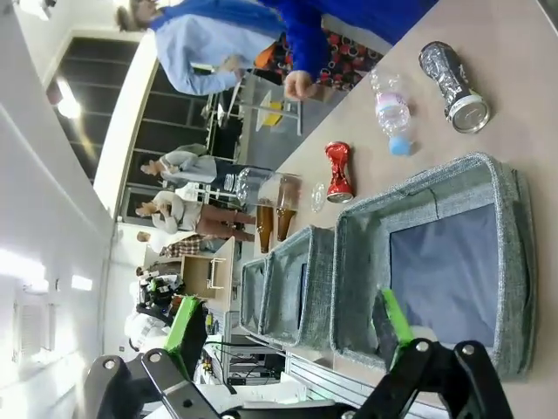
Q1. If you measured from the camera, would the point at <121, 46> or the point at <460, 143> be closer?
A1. That would be the point at <460, 143>.

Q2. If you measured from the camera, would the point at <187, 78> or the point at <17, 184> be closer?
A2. That would be the point at <187, 78>.

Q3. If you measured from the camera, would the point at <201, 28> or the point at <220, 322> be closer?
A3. That would be the point at <201, 28>.

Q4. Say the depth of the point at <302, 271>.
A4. It's about 0.77 meters away.

